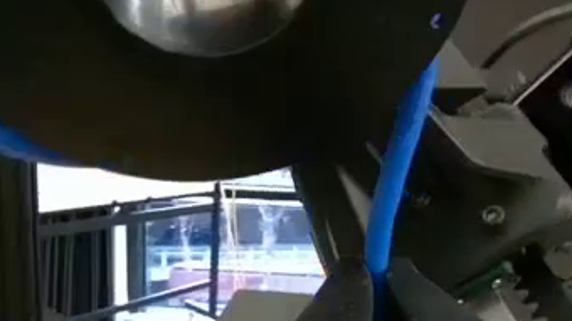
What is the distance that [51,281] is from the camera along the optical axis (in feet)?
8.933

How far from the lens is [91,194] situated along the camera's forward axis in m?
2.815

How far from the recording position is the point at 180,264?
3.414 metres

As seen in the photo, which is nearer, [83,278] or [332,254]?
[332,254]

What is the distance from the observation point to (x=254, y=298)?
1.444 m

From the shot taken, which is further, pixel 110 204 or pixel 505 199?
pixel 110 204

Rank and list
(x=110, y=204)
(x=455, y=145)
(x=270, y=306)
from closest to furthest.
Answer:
(x=455, y=145)
(x=270, y=306)
(x=110, y=204)

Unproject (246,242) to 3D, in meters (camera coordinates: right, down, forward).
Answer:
(-0.243, 0.525, 3.443)

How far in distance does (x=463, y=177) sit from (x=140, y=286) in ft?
11.318

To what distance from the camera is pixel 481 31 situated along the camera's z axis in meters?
3.218

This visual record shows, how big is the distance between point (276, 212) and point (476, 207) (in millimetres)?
3330

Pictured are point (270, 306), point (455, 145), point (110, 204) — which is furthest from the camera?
point (110, 204)

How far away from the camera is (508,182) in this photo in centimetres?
12.0

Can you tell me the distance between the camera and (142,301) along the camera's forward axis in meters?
3.181

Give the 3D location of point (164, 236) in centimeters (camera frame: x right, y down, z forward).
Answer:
(-74.7, 47.3, 339.9)

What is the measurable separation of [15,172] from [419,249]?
531 millimetres

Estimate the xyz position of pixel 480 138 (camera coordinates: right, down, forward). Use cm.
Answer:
(4.5, -0.5, 12.2)

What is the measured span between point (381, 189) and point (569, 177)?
0.085 meters

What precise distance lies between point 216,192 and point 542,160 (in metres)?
3.263

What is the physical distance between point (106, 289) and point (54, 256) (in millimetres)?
468

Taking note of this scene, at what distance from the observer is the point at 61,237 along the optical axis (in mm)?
2760

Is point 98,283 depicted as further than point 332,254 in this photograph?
Yes

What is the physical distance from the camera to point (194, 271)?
3408mm
